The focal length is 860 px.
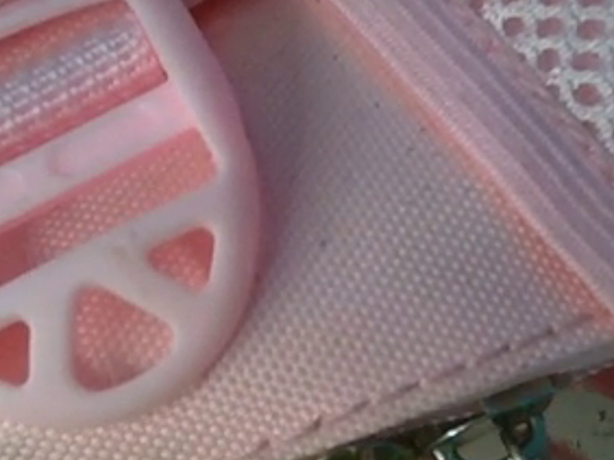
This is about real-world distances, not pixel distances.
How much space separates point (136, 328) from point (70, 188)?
0.040ft

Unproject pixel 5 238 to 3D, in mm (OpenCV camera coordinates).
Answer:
(-23, 1, 68)

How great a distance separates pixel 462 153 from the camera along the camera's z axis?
0.230 ft

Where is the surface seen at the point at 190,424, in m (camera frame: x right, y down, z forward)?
(-0.009, 0.015, 0.067)

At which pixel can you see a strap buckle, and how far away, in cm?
[46, 199], 6.8 cm

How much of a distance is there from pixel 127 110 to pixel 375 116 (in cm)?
2.0

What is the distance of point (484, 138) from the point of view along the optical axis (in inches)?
2.68

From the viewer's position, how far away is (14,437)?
6.8 cm

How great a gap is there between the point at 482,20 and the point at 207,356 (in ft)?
0.12

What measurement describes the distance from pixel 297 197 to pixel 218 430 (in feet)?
0.06

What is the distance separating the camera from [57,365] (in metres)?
0.06

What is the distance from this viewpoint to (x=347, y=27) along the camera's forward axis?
0.08 metres

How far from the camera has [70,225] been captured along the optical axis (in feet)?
0.22

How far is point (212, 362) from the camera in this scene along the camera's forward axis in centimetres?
6.6

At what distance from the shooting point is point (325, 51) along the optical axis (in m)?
0.08
